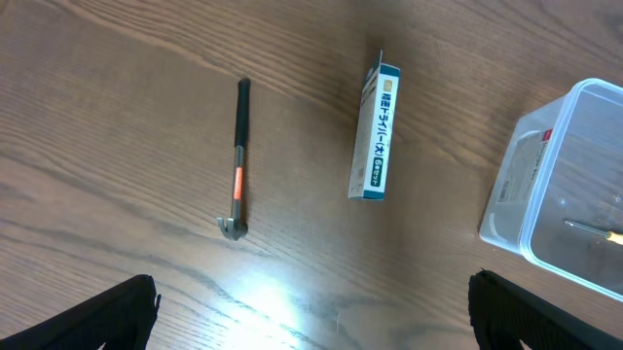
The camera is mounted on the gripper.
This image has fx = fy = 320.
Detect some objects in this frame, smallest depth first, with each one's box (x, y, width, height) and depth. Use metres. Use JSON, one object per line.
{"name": "white and blue box", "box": [348, 51, 52, 149], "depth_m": 0.304}
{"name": "black hammer", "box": [218, 78, 32, 162], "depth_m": 0.318}
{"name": "clear plastic container", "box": [480, 79, 143, 222], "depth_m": 0.388}

